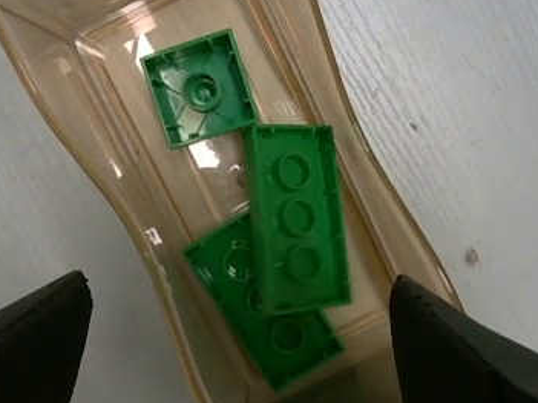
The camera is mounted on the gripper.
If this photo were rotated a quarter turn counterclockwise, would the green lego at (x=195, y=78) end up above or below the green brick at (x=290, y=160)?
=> below
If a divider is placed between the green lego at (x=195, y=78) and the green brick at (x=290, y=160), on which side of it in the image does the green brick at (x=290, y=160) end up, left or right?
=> right
